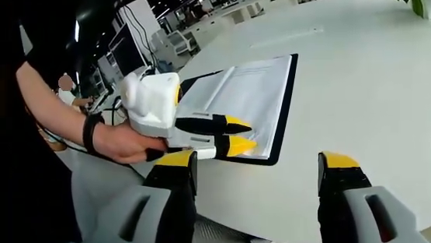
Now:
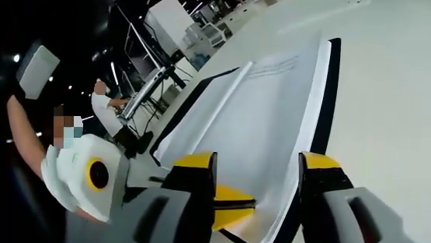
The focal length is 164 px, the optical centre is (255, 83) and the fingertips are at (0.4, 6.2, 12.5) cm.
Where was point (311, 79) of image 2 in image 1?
[282, 79]
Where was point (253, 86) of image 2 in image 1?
[240, 81]
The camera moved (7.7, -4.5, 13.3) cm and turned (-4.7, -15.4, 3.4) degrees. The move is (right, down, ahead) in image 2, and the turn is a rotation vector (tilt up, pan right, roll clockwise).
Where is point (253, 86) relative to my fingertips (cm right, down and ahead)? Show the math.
In image 1: (240, 81)
Lens distortion: small
Without the rotation = (240, 81) rotated by (4.7, 15.4, -3.4) degrees = (284, 67)
Disparity in x = 284 - 253 = 31 px
Pixels from centre = 284 - 255 = 29 px
Depth = (focal length * move right - pixels from centre * move ahead) / disparity = (164 * 7.7 - 29 * 13.3) / 31 = (1262.8 - 385.7) / 31 = 877.1 / 31 = 28.3 cm
Right of the camera = (x - centre x) * depth / focal length = (253 - 255) * 28.3 / 164 = -0.3 cm
Down from the camera = (y - centre y) * depth / focal length = (86 - 83) * 28.3 / 164 = 0.5 cm
From the fingertips = (right, down, depth) - fingertips = (-0.3, 0.5, 28.3) - (0.4, 6.2, 12.5) = (-0.7, -5.7, 15.8) cm
If I closed now, would that point be between the fingertips? no
